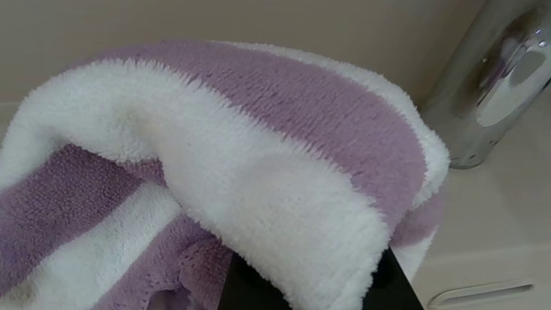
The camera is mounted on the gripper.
How far back from the lens is the single chrome tap near x=512, y=72, in cm? Just the number. -> 20.2
Give me the depth of pixel x=542, y=62. Use cm. Just the number. -> 19.5
Camera-to-pixel x=465, y=18 range, in cm? Just the number. -> 24.1
delta depth pixel x=373, y=32 vs pixel x=464, y=89, in cm? Just the number. -> 4.0
